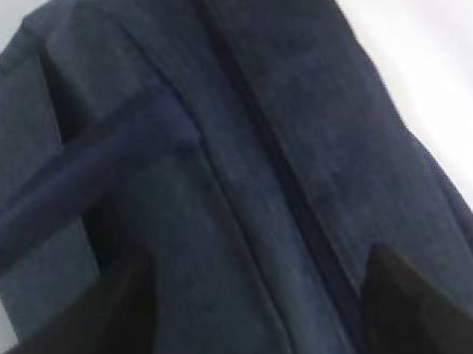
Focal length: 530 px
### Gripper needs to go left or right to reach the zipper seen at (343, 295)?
right

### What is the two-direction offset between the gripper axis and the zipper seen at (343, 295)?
2.5 cm right, 2.5 cm down

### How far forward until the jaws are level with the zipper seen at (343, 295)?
approx. 3.4 cm

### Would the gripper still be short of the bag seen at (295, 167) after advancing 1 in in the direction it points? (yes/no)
yes

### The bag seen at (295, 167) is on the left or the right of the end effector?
right

